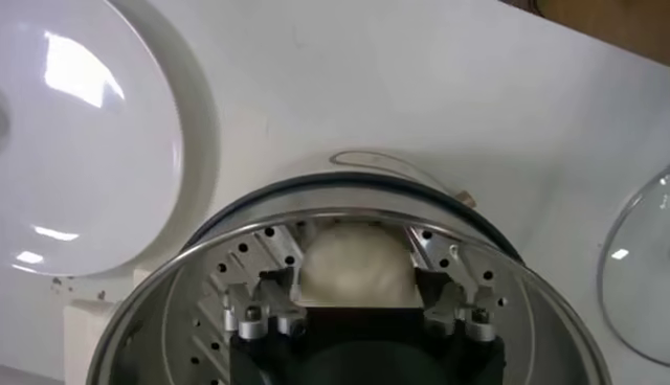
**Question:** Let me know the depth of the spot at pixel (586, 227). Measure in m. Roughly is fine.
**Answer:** roughly 0.39 metres

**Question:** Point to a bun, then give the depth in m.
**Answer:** (354, 267), 0.23 metres

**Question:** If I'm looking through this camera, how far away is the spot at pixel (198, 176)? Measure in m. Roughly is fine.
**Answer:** roughly 0.38 metres

